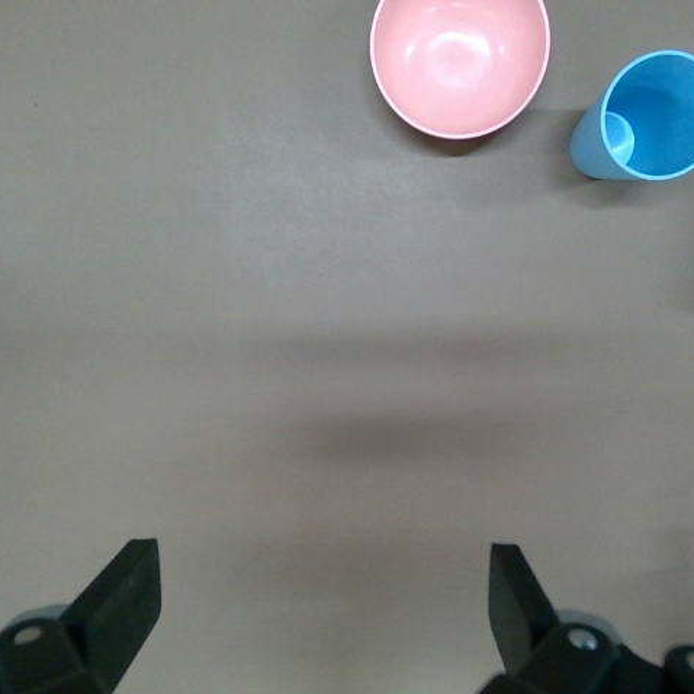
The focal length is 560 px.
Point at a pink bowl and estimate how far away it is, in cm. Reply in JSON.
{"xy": [458, 64], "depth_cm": 46.1}
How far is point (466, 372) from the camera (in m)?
0.52
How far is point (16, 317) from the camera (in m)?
0.52
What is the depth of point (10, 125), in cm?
49.1
